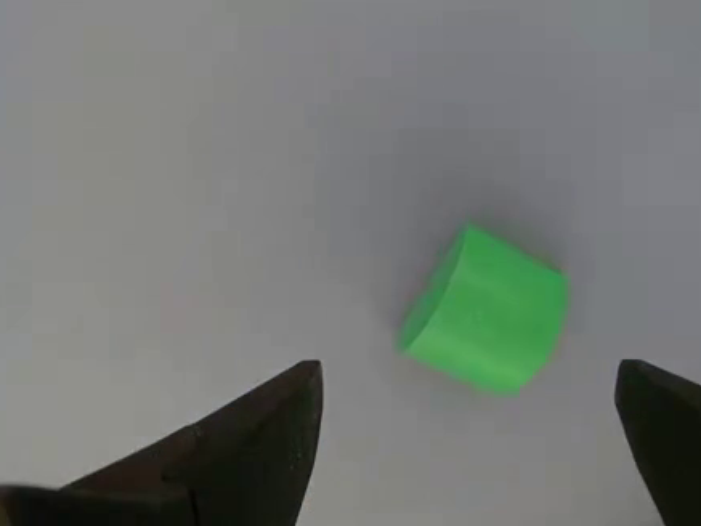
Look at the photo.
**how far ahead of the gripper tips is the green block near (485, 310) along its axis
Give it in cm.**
2.2

